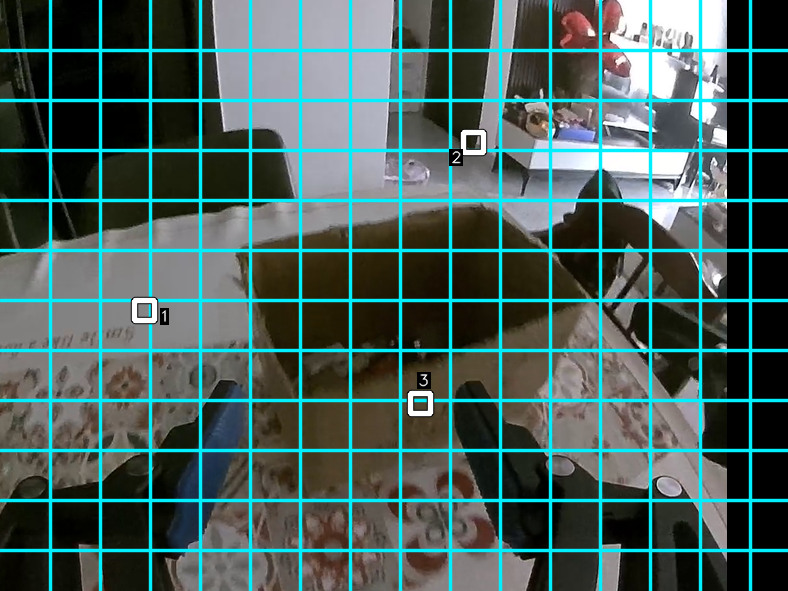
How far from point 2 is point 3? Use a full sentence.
distance from point 3 to point 2 is roughly 2852 mm
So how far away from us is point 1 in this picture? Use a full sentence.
As far as I can tell, point 1 is 445 mm from the camera.
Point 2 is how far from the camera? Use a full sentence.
Looking through the camera, point 2 is about 2721 mm away.
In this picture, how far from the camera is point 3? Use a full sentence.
Measured from the camera, point 3 is 247 mm away.
